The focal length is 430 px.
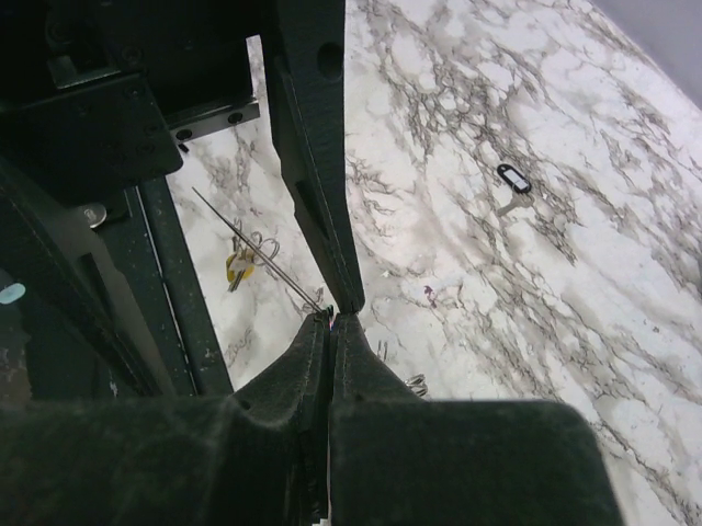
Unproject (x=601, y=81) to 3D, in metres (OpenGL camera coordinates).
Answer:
(0.353, 0.264, -0.607)

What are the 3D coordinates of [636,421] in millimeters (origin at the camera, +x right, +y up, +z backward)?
(267, -147, -402)

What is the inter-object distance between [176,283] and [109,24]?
342 millimetres

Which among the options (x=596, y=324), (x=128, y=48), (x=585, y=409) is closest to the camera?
(x=128, y=48)

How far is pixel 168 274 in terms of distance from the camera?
42.3cm

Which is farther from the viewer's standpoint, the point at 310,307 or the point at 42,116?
the point at 310,307

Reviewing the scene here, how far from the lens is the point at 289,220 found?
0.458m

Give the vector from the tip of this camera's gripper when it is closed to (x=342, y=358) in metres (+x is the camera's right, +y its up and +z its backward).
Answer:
(0.003, -0.002, 0.051)

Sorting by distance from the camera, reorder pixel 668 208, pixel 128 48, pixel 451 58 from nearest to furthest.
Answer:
pixel 128 48, pixel 668 208, pixel 451 58

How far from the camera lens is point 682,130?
0.580 meters

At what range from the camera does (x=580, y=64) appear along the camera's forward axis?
61.9 centimetres

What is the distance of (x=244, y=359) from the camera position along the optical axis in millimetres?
391

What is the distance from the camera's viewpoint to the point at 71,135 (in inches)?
4.97

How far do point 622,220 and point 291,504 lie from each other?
556mm

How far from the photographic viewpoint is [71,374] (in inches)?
14.52

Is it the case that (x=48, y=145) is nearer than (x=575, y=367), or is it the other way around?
(x=48, y=145)

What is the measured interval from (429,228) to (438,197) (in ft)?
0.142

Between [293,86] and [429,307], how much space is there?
13.49 inches

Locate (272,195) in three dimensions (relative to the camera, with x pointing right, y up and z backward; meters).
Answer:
(-0.089, 0.077, -0.470)

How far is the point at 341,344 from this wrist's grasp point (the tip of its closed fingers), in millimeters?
42

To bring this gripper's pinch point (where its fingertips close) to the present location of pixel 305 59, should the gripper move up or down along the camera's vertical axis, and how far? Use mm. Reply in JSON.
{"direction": "up", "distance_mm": 72}

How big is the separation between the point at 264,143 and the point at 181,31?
0.396 m

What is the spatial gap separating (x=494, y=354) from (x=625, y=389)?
133mm

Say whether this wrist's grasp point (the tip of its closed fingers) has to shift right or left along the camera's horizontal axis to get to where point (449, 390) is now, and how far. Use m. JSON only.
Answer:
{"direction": "right", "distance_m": 0.094}

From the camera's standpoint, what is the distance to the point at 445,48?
0.603 meters

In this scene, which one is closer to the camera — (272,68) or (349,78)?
(272,68)

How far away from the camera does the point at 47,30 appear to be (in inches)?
4.32
